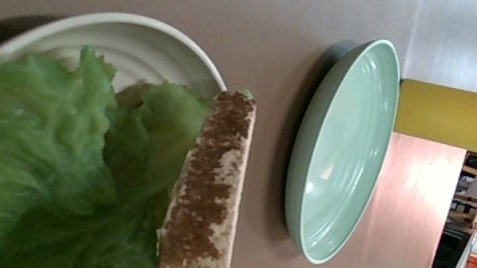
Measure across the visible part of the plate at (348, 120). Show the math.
Physical size ≈ 18.8 cm
Edge pixels: (304, 255), (375, 41)
Size in pixels = √((375 - 304)² + (255 - 41)²) = 225 px
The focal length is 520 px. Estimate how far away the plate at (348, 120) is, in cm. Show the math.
Depth = focal length · physical size / size in pixels = 520 · 18.8 / 225 = 43.4 cm
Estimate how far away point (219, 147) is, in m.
0.161
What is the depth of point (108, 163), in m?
0.183
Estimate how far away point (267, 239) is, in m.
0.422
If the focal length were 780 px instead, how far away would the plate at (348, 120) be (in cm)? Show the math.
Depth = focal length · physical size / size in pixels = 780 · 18.8 / 225 = 65.2 cm
